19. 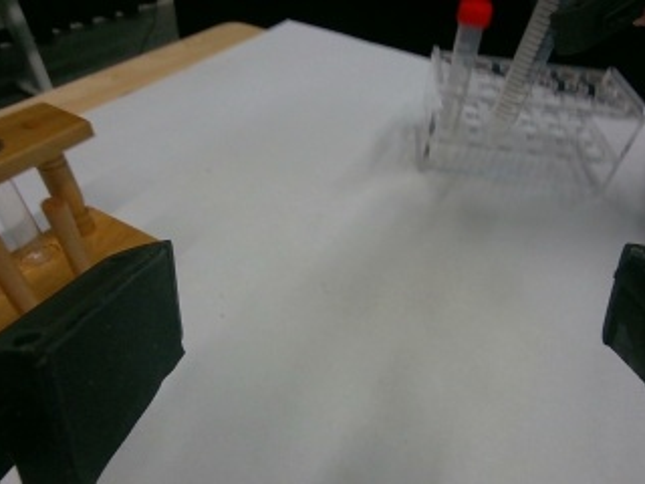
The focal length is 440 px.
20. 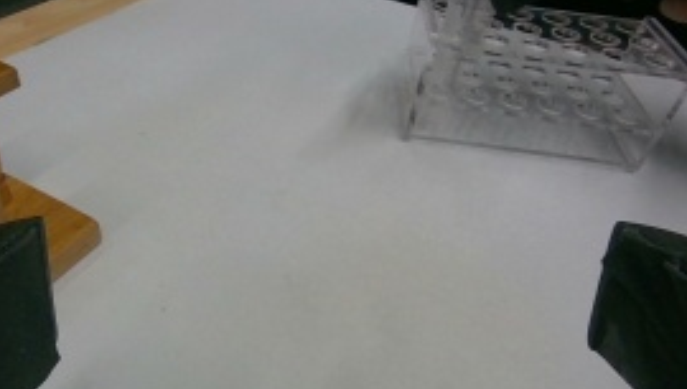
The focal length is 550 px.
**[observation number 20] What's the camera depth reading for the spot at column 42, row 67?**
384 mm

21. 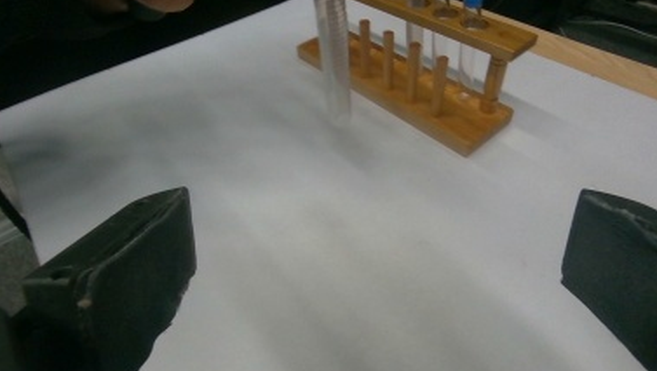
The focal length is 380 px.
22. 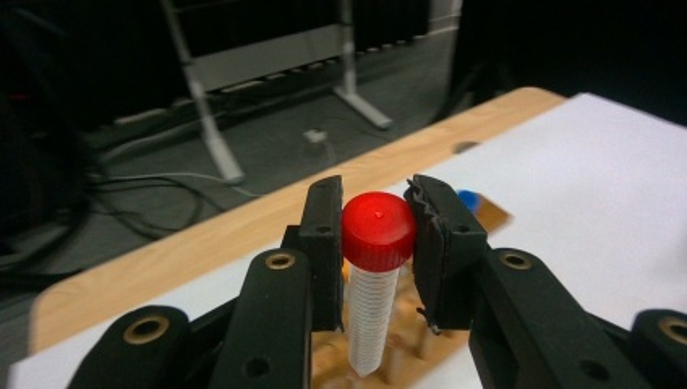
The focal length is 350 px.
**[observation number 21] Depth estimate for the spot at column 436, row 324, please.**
228 mm

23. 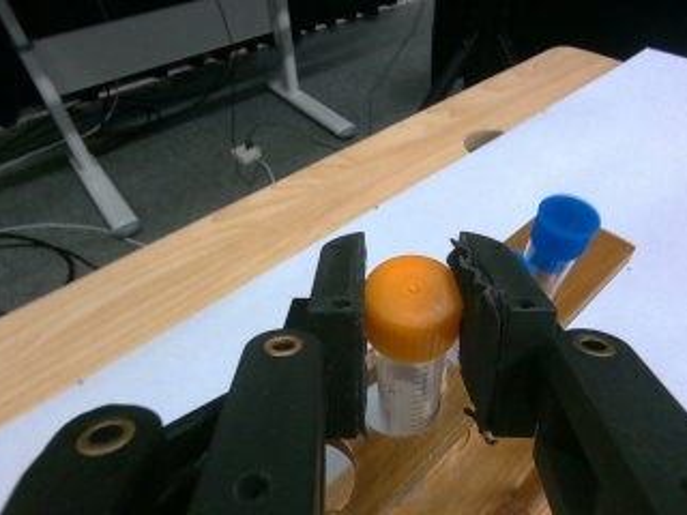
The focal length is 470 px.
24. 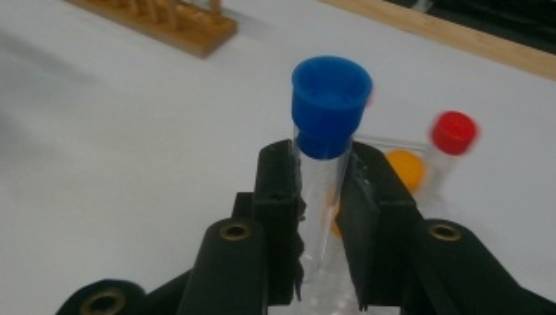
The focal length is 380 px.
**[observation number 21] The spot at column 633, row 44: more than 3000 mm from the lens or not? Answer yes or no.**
No

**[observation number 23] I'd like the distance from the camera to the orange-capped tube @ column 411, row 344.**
87 mm

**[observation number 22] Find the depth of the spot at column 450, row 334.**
275 mm

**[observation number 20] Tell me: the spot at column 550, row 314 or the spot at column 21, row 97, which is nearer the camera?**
The spot at column 550, row 314

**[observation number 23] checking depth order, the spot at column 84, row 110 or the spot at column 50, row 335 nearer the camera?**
The spot at column 50, row 335

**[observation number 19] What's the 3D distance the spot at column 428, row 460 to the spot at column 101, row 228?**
225 mm

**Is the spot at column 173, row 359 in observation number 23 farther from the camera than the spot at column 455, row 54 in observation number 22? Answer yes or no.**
No

